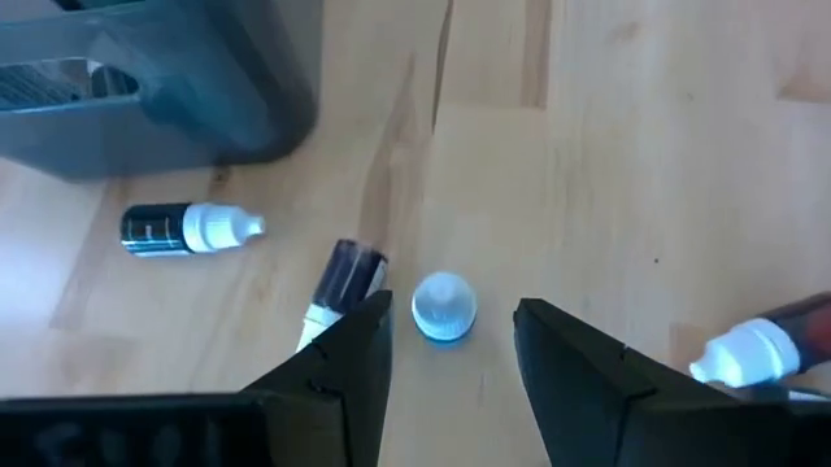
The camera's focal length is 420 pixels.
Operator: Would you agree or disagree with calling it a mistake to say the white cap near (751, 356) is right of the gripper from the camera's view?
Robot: disagree
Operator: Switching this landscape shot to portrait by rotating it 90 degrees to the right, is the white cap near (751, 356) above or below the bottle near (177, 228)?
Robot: below
